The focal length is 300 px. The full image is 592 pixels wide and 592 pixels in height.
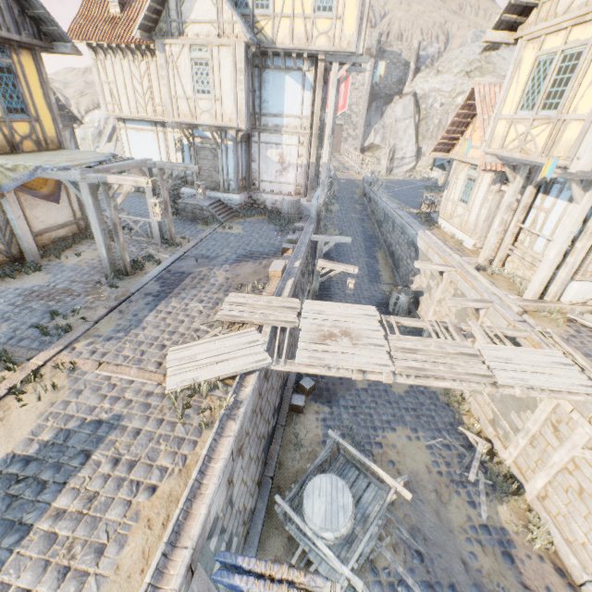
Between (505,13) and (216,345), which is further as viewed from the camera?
(505,13)

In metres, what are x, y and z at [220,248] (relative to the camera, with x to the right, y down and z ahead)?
(-2.96, -1.87, 11.63)

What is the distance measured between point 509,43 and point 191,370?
1279 centimetres

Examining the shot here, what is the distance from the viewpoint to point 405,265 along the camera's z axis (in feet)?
52.4

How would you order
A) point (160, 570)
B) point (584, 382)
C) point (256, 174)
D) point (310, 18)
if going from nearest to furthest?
1. point (160, 570)
2. point (584, 382)
3. point (310, 18)
4. point (256, 174)

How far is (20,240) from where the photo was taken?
9.16m

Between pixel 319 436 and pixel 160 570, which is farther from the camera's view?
pixel 319 436

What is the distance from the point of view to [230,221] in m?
14.5

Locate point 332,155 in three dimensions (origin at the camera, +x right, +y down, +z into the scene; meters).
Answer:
(5.28, -20.27, 42.81)

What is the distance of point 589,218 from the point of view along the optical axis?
316 inches

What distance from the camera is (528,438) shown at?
7.51m

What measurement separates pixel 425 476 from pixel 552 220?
353 inches

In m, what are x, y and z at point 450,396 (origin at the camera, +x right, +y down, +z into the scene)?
(5.25, 3.42, 10.09)

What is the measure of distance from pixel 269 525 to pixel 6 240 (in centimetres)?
1098

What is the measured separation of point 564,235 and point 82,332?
41.2 feet

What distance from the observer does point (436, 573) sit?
616 centimetres

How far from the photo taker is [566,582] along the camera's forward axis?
20.2 ft

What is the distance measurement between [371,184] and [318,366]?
70.3ft

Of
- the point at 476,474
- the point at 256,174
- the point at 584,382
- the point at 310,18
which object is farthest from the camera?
the point at 256,174

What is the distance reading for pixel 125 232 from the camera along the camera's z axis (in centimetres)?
1238

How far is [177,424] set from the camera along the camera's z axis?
5059 millimetres

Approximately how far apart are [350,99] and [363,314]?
4499 cm

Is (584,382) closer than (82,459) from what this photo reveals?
No
